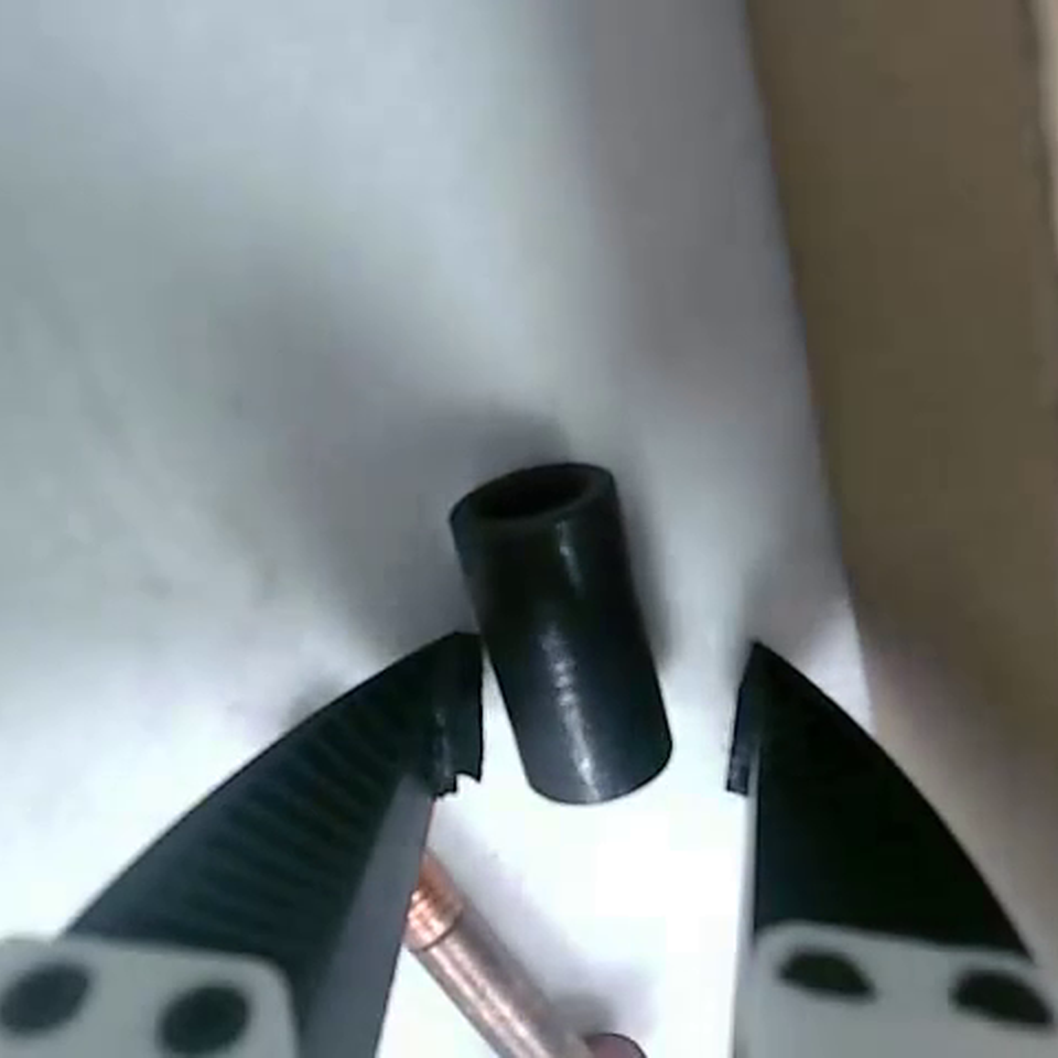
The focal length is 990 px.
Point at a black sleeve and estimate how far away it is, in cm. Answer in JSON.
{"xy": [565, 627], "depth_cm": 11.6}
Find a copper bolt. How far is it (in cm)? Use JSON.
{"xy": [481, 959], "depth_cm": 14.1}
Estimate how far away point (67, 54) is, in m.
0.100
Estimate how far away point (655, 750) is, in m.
0.124
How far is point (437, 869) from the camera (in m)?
0.140
